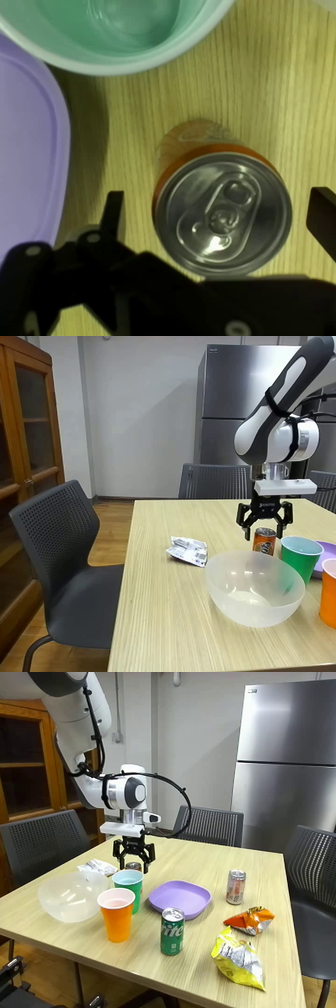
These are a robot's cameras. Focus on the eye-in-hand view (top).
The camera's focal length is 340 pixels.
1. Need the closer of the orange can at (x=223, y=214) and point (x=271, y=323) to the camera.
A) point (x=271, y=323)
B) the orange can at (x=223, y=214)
A
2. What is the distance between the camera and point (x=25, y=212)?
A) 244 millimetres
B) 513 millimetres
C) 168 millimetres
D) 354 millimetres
A
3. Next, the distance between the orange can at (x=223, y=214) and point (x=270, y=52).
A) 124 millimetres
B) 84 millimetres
A
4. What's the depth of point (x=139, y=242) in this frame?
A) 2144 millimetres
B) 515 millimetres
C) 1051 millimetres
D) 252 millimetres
D
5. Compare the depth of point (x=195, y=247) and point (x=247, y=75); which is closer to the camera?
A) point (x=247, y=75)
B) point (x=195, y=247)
B
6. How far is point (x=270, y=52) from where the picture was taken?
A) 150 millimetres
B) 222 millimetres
B
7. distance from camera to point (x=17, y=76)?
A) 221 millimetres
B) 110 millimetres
A
